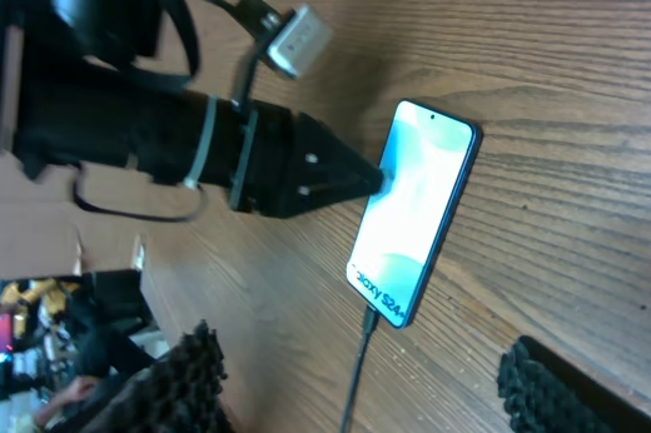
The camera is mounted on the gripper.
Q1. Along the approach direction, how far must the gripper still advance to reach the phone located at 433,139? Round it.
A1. 20 cm in the pointing direction.

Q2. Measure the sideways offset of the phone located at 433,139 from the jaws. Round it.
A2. Approximately 4 cm right.

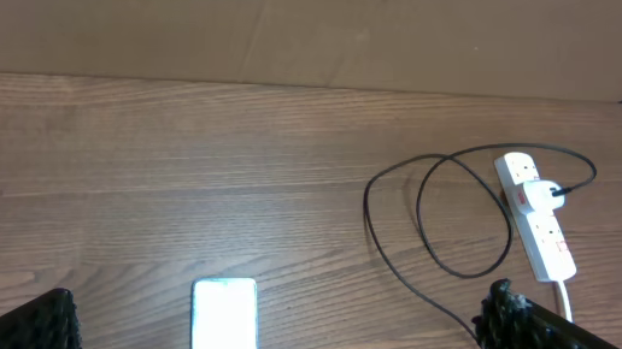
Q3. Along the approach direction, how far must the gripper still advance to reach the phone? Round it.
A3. 27 cm in the pointing direction.

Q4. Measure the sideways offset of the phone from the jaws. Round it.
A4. Approximately 5 cm left.

